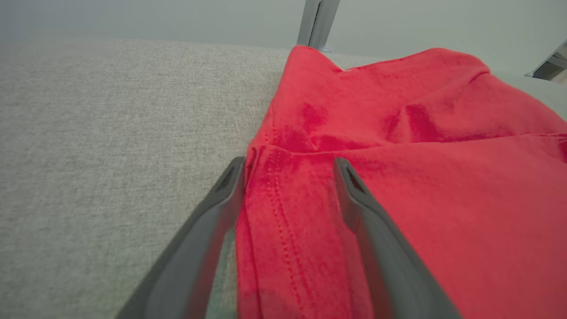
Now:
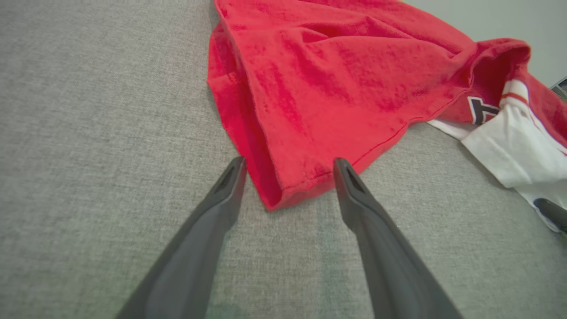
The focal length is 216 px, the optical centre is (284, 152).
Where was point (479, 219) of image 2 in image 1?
out of view
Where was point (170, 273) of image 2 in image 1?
on the gripper
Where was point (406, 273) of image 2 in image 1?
on the gripper
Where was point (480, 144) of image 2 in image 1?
out of view
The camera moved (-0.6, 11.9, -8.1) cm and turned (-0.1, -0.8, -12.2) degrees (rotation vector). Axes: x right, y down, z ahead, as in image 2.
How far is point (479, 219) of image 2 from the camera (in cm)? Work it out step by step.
In image 1: out of view, so can't triangulate
Depth ≈ 14.2 cm
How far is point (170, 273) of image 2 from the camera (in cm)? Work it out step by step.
In image 1: it moves with the camera, so can't triangulate
Depth ≈ 5.6 cm
